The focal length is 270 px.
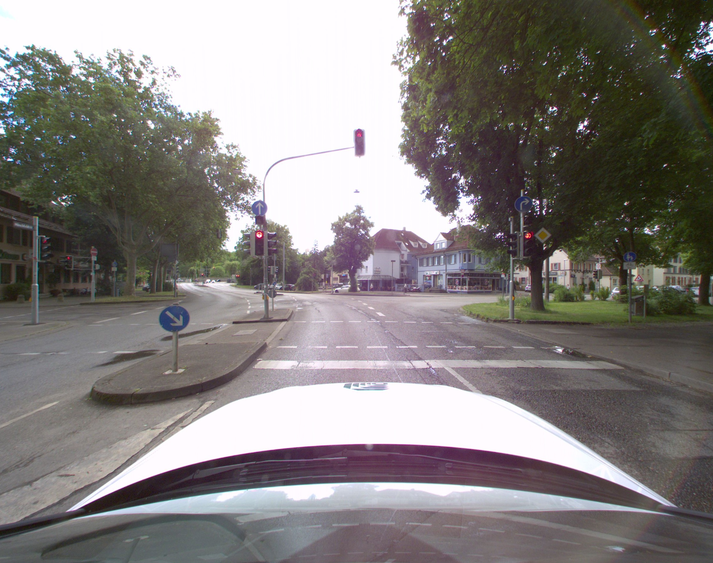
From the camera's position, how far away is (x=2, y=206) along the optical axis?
23898 mm

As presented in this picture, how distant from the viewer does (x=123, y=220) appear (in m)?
28.0

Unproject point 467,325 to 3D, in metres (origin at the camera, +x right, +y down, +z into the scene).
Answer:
(4.00, 1.56, 9.60)

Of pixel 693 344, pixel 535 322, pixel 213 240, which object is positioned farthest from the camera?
pixel 213 240

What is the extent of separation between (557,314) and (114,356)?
16.2 m

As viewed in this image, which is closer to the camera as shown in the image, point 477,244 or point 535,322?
point 535,322

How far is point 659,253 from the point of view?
2485 centimetres

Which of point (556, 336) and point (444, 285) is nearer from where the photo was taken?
point (556, 336)

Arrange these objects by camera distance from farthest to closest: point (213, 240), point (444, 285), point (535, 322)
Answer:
point (444, 285) > point (213, 240) > point (535, 322)

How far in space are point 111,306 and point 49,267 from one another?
15.3m

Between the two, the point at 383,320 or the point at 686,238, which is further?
the point at 686,238

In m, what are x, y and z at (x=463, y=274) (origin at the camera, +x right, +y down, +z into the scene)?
(16.30, -1.04, 40.72)

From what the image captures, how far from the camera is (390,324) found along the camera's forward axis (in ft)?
31.9

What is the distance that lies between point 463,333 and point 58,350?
10.4 meters

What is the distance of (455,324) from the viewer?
988cm

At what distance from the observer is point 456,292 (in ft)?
147

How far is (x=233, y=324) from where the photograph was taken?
10168 millimetres

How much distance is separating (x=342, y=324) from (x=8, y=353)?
807cm

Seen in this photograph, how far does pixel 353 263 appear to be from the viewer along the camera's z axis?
3743 cm

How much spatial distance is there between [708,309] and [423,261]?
38460 mm

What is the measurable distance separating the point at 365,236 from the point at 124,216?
24.2 m

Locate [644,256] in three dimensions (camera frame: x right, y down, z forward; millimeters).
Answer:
(23563, -2034, 21581)

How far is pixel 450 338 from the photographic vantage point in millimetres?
7267
